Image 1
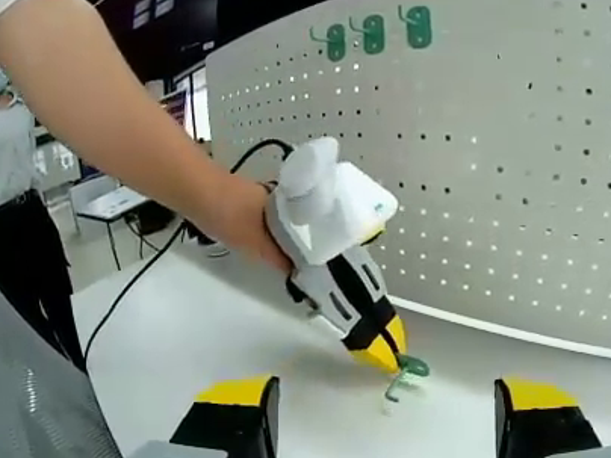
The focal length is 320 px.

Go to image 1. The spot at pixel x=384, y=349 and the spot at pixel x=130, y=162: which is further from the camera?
spot at pixel x=384, y=349
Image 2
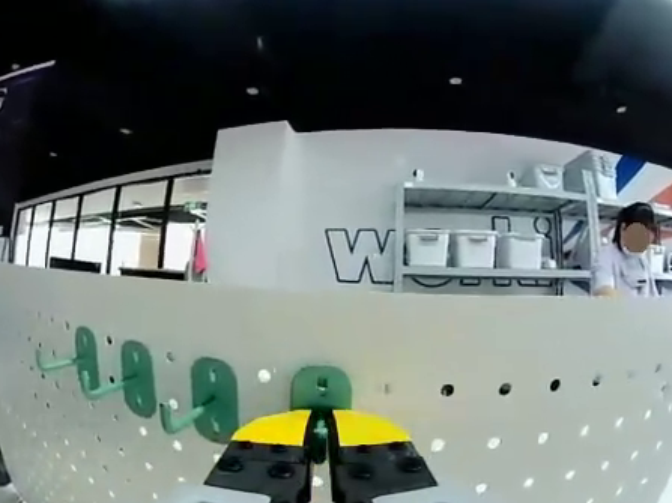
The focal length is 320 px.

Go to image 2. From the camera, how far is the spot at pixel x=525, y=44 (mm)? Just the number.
1628
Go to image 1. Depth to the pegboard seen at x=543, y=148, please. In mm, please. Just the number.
205
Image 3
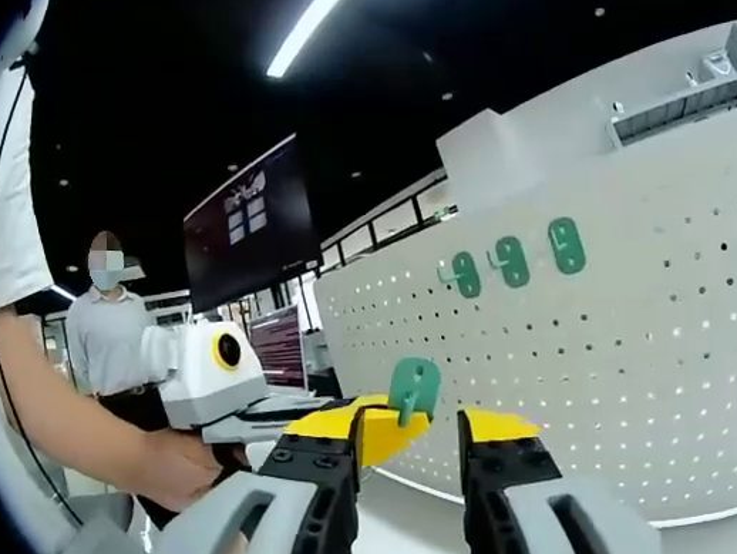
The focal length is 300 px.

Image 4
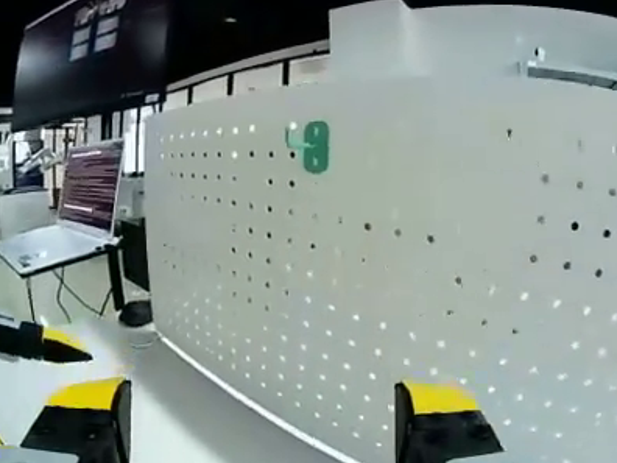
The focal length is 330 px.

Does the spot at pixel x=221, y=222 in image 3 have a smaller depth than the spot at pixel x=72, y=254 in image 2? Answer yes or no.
Yes.
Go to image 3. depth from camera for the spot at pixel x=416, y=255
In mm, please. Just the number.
326
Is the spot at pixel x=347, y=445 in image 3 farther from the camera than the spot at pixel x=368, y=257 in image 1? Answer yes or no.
No.
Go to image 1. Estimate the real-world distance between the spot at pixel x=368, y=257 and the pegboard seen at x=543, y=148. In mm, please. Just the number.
182
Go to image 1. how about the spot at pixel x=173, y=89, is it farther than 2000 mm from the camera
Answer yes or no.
No.
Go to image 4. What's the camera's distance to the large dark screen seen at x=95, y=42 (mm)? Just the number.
544
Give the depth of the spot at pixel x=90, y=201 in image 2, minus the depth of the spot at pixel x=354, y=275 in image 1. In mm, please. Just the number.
3467
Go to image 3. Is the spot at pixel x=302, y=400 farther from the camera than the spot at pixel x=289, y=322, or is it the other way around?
spot at pixel x=289, y=322
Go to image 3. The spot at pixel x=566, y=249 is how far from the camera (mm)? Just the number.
197
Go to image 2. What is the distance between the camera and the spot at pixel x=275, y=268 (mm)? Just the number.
2565
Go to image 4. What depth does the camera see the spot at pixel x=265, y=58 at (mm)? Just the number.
3793
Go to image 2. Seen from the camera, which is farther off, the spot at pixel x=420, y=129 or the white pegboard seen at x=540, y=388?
spot at pixel x=420, y=129
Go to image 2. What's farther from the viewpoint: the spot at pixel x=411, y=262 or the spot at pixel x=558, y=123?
spot at pixel x=558, y=123
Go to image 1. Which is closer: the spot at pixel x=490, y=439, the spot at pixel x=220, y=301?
spot at pixel x=490, y=439
